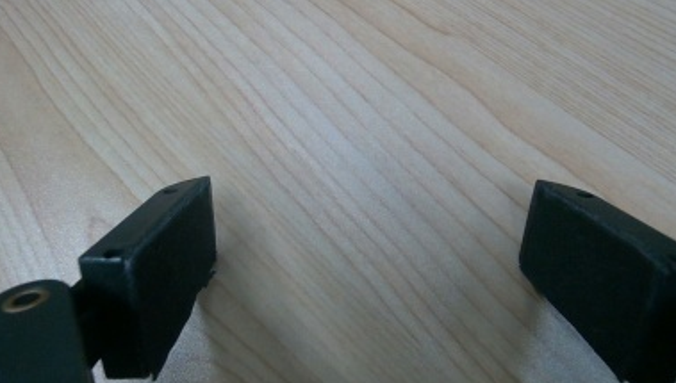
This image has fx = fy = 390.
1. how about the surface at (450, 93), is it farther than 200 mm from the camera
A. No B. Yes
A.
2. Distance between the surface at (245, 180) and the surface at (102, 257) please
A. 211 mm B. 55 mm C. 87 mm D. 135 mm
B.
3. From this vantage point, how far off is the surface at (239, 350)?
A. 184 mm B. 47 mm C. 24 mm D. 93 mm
D.
